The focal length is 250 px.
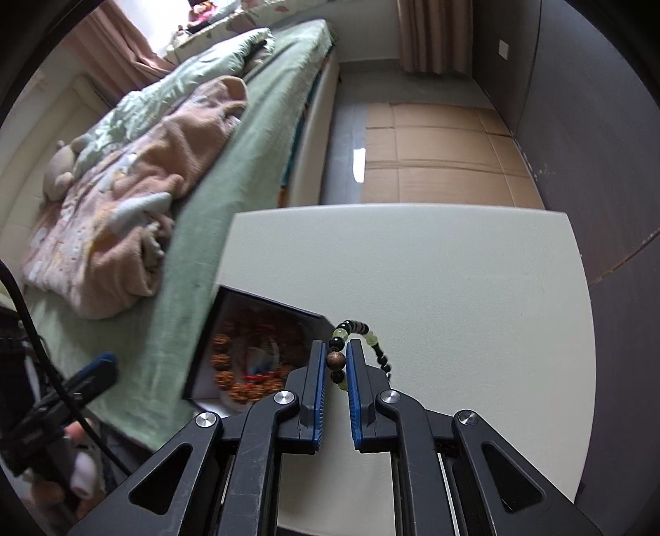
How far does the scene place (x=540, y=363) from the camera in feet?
0.564

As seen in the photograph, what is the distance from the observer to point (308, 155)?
0.628 meters

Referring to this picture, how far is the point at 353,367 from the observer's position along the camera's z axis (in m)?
0.103

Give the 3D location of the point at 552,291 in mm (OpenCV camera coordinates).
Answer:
(225, 8, 189)

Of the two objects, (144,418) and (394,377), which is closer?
(394,377)

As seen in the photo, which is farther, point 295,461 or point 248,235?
point 248,235

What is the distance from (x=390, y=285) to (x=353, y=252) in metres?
0.052

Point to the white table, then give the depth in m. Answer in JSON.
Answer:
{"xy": [454, 268], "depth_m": 0.228}

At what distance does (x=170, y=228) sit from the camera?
1.073 feet

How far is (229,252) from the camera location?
0.962 feet

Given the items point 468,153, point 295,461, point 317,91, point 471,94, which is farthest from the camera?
point 471,94

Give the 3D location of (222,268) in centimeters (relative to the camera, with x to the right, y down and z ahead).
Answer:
(-13.5, -1.8, 28.7)

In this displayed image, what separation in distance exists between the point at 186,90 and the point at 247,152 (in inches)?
18.04

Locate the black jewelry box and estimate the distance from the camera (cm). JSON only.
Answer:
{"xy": [256, 355], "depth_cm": 22.4}

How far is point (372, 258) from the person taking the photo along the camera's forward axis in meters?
0.251

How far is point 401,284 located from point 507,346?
0.121 metres

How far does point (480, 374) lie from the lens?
0.188 m

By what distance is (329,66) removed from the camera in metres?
0.831

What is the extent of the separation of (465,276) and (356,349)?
163 mm
